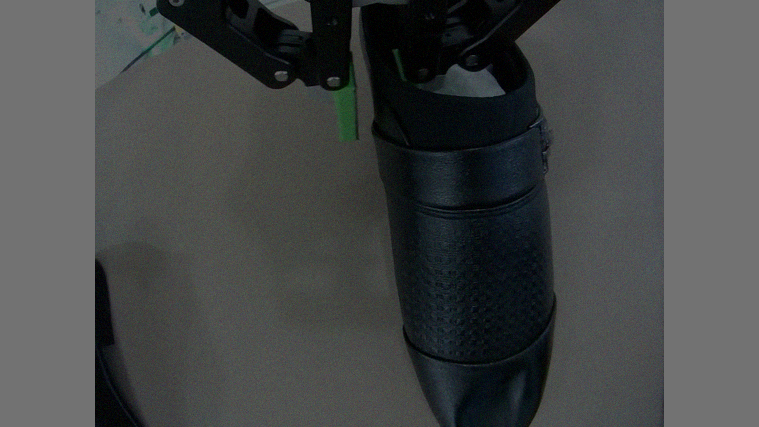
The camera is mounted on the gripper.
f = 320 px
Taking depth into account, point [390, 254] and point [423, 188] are 7.6 cm apart.
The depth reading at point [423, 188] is 11.7 cm.
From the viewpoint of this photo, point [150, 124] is 21.6 cm away.
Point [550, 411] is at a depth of 15.6 cm.
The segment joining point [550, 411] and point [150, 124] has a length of 36.5 cm.
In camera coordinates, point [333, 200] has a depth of 19.3 cm.
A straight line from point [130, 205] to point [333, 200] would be 16.7 cm long.
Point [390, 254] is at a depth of 18.5 cm.
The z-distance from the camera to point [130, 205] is 20.0 cm.
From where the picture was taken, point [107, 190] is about 20.4 cm away.
